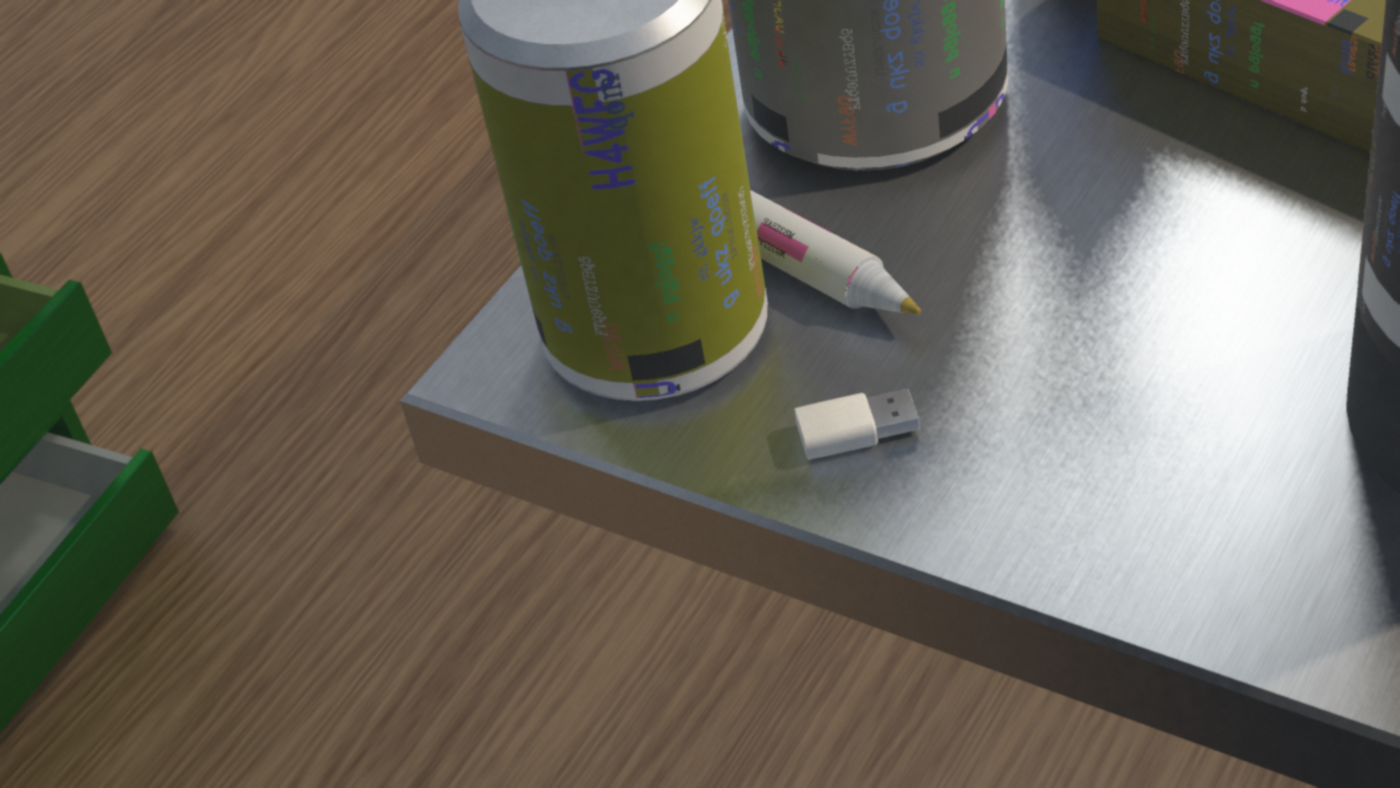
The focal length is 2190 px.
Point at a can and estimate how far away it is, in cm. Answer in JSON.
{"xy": [623, 186], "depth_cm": 55.6}
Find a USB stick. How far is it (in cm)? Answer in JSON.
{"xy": [854, 422], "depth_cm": 58.6}
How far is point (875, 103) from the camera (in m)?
0.65
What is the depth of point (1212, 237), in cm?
63.1
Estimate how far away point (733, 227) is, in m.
0.59
